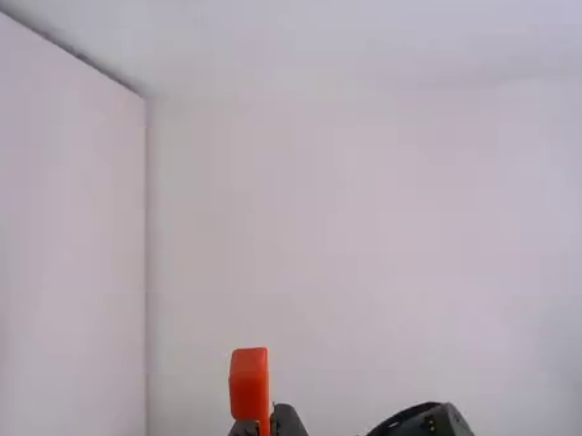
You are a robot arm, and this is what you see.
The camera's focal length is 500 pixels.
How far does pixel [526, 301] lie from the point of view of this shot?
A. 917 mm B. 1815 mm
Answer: A
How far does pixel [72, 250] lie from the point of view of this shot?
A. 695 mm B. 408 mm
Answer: A
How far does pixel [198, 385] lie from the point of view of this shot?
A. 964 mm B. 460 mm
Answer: A
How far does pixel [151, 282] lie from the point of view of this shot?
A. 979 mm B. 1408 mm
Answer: A
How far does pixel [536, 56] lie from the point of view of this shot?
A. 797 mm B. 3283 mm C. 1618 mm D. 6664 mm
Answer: A
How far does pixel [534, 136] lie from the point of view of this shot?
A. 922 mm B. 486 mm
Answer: A
